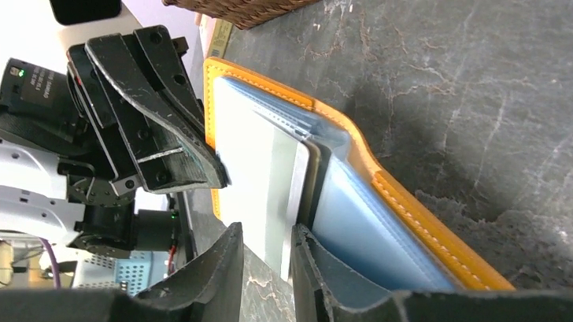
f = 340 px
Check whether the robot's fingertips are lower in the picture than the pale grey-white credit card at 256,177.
yes
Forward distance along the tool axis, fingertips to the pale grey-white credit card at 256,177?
1.6cm
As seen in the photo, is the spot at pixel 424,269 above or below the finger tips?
below
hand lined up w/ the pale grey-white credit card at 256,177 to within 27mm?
yes
